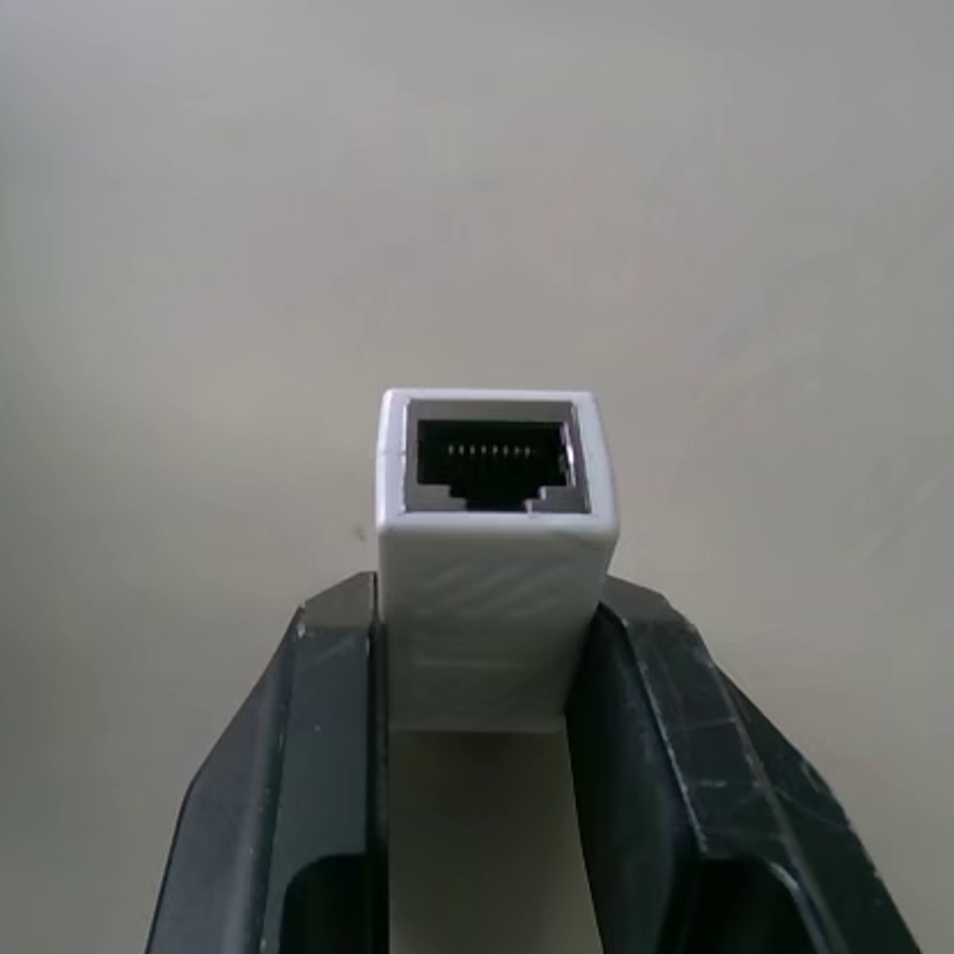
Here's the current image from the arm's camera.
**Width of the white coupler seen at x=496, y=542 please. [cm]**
Best guess: 2 centimeters.

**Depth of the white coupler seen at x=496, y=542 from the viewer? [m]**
I'd say 0.08 meters.

